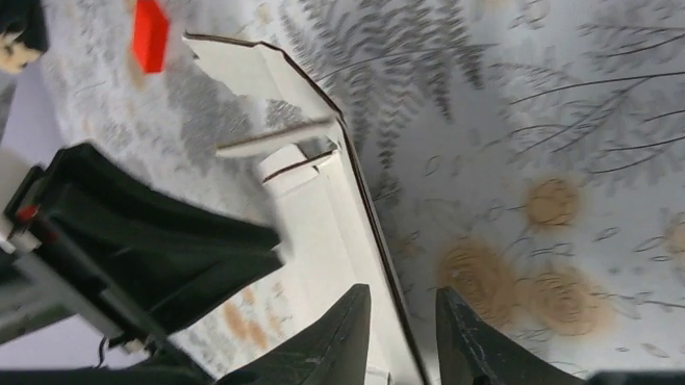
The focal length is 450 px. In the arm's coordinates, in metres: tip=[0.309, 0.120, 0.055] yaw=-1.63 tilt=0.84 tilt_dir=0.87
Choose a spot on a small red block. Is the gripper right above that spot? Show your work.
Small red block: at (151, 21)
Where the gripper would land: (493, 241)
Error right in the image ≈ -0.278 m
Error up in the image ≈ 0.092 m
Image right, in the arm's axes = (cos(yaw), sin(yaw)) = (cos(-1.63), sin(-1.63)) = (-0.059, -0.998)
Image up, in the arm's axes = (-sin(yaw), cos(yaw)) = (0.998, -0.059)
Move = error right · image right + error up · image up = -0.278 · (-0.059, -0.998) + 0.092 · (0.998, -0.059) = (0.108, 0.272) m
New position = tip + move = (0.309, 0.120) + (0.108, 0.272) = (0.417, 0.392) m
Length of the move = √(0.108² + 0.272²) = 0.293 m
Lined up (within 0.02 m)? 0.293 ≥ 0.02, so no
